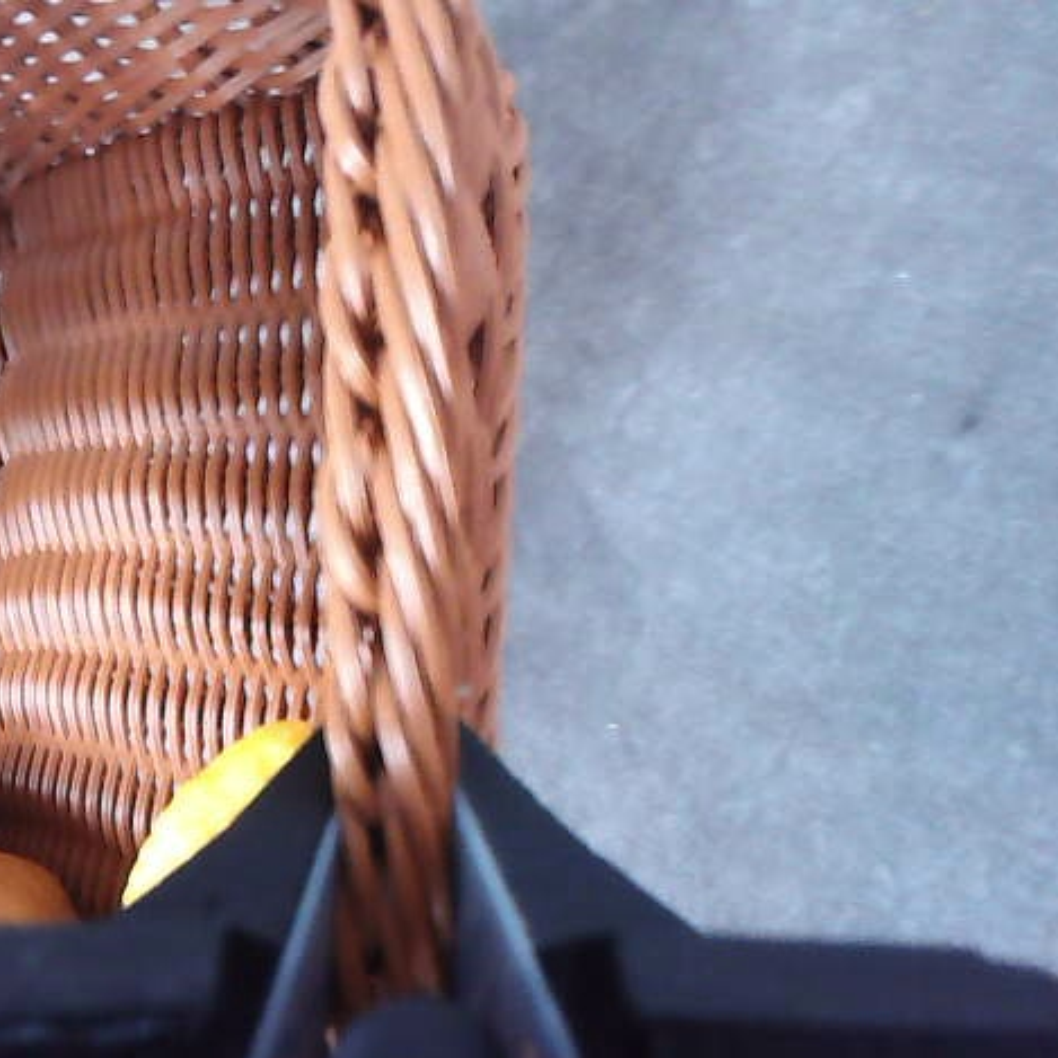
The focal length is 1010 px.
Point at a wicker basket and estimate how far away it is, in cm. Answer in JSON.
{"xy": [95, 316], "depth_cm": 23.9}
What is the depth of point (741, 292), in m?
0.264
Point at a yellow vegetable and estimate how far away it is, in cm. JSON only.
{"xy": [204, 806], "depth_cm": 16.9}
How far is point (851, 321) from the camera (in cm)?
24.8
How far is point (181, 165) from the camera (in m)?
0.226
